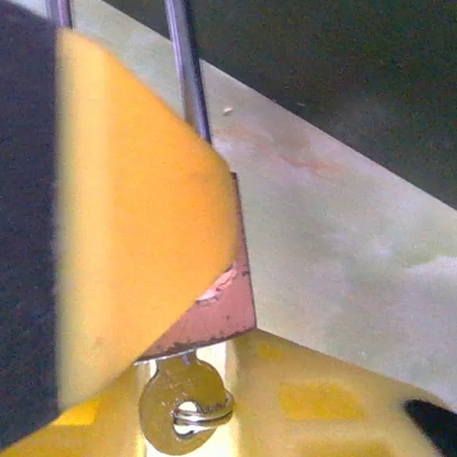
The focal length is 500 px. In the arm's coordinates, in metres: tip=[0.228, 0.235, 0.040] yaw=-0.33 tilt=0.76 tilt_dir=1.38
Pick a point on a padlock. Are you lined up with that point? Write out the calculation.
Padlock: pixel (215, 313)
Going straight down, the gripper lands at: (187, 352)
Offset right in the picture ≈ 0.007 m
Offset up in the picture ≈ 0.007 m
Picture right, in the arm's axes = (cos(yaw), sin(yaw)) = (cos(-0.33), sin(-0.33)) = (0.946, -0.324)
Picture up, in the arm's axes = (-sin(yaw), cos(yaw)) = (0.324, 0.946)
Move = offset right × picture right + offset up × picture up = 0.007 × (0.946, -0.324) + 0.007 × (0.324, 0.946) = (0.009, 0.004) m
New position = tip + move = (0.228, 0.235) + (0.009, 0.004) = (0.237, 0.239) m
Distance to move = √(0.009² + 0.004²) = 0.010 m
Lined up (within 0.02 m)? 0.010 < 0.02, so yes
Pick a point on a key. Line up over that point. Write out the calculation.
Key: pixel (174, 409)
Going straight down, the gripper lands at: (187, 352)
Offset right in the picture ≈ -0.001 m
Offset up in the picture ≈ -0.008 m
Picture right, in the arm's axes = (cos(yaw), sin(yaw)) = (cos(-0.33), sin(-0.33)) = (0.946, -0.324)
Picture up, in the arm's axes = (-sin(yaw), cos(yaw)) = (0.324, 0.946)
Move = offset right × picture right + offset up × picture up = -0.001 × (0.946, -0.324) + (-0.008) × (0.324, 0.946) = (-0.004, -0.007) m
New position = tip + move = (0.228, 0.235) + (-0.004, -0.007) = (0.224, 0.228) m
Distance to move = √((-0.004)² + (-0.007)²) = 0.008 m
Lined up before moving (within 0.02 m)? 0.008 < 0.02, so yes
